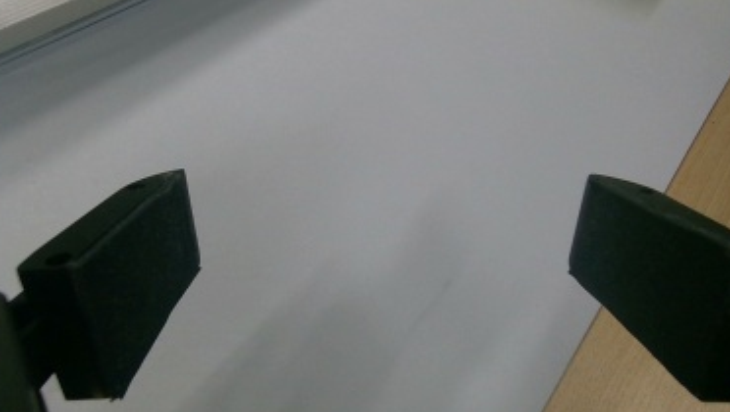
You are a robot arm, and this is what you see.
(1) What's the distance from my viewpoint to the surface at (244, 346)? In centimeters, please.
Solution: about 13.2 cm
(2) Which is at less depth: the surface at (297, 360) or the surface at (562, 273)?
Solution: the surface at (297, 360)
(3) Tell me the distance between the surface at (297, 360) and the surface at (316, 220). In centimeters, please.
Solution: about 5.0 cm
